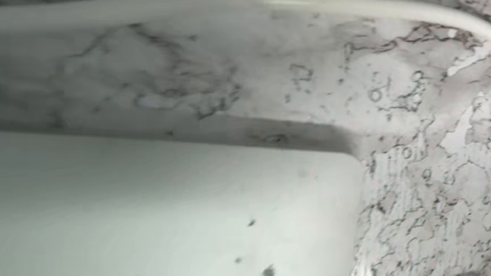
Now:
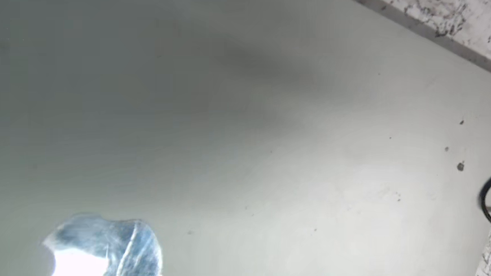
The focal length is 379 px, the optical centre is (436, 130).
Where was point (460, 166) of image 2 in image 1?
[268, 273]
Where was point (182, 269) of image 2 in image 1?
out of view
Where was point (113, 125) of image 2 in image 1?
out of view
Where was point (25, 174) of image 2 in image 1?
out of view
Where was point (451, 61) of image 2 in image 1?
[211, 156]
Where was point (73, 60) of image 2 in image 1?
out of view
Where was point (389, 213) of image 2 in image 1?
out of view
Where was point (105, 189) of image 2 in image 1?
out of view
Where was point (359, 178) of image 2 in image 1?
out of view
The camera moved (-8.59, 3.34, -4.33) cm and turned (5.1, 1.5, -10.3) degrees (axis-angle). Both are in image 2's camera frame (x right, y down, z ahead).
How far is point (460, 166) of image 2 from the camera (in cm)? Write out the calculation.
Match in image 1: (268, 273)
Lens distortion: small, but non-square pixels can throw off triangulation
Depth by eye ≈ 17.9 cm
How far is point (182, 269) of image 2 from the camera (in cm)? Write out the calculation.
Match in image 1: out of view, so can't triangulate
Depth by eye ≈ 12.9 cm
